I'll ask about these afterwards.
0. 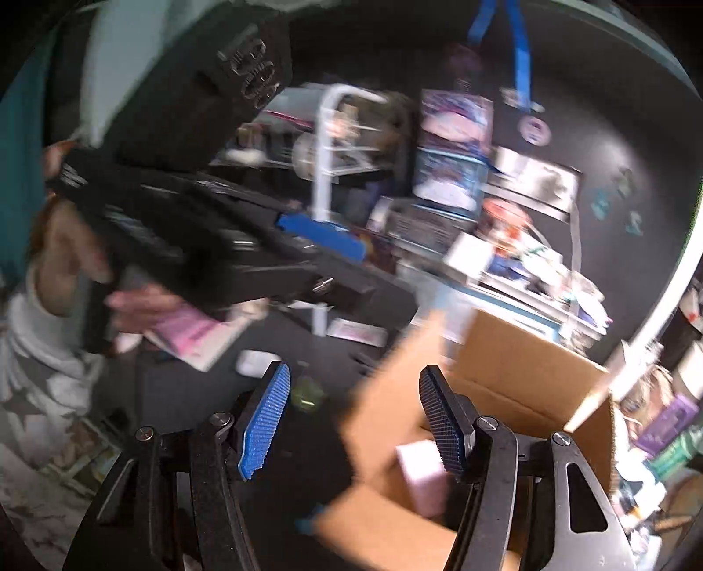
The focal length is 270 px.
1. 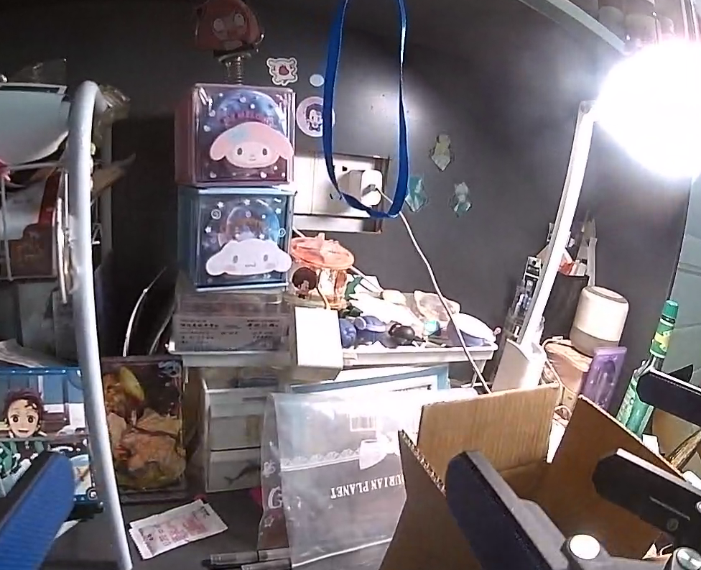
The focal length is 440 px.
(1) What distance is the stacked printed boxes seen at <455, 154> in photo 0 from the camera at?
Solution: about 11.3 inches
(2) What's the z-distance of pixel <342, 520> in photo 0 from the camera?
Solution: about 4.5 inches
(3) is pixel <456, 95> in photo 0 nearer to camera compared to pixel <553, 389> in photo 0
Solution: no
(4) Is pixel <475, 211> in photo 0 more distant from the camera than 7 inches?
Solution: yes
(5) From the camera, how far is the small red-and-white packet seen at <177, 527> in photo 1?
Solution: about 13.1 inches
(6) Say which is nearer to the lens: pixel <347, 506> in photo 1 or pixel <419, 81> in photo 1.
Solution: pixel <347, 506> in photo 1
